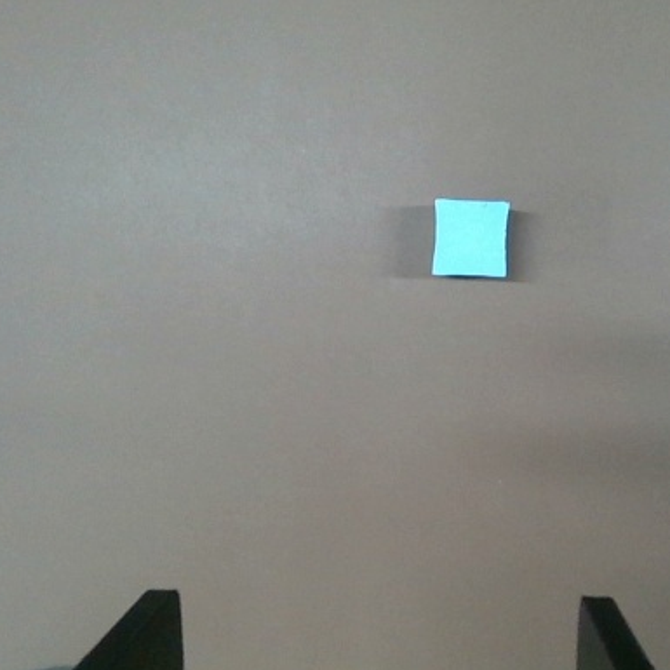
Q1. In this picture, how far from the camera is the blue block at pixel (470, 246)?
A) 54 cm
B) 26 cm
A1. A

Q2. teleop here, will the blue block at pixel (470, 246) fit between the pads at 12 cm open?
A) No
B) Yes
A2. B

